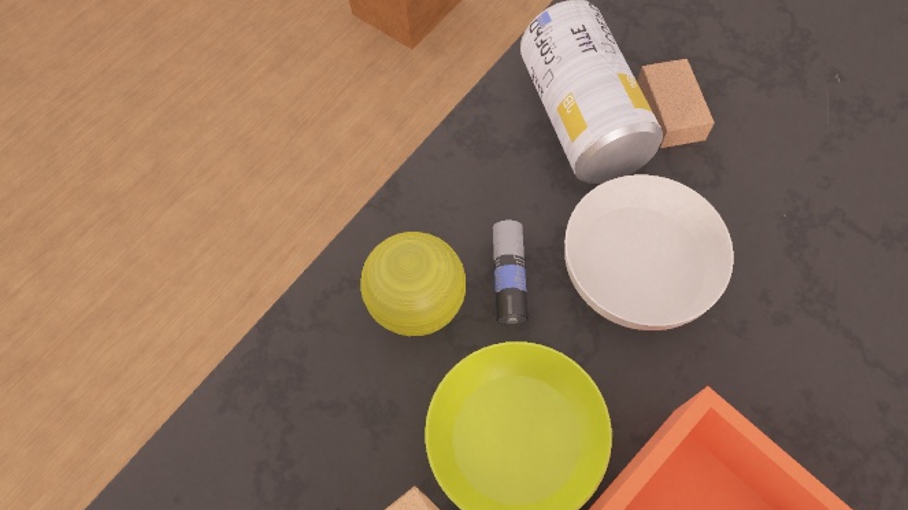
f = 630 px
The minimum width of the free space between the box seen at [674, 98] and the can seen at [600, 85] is 1.6cm.
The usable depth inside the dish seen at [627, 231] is 2.7cm.
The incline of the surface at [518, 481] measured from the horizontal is 0°.
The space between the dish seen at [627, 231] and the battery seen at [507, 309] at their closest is 2.8cm.
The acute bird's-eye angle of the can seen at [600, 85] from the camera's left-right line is 73°.
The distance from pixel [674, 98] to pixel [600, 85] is 8.2cm.
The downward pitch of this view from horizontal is 64°.
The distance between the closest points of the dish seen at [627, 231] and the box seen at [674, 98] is 4.7cm.
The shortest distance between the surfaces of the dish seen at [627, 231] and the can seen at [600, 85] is 1.3cm.
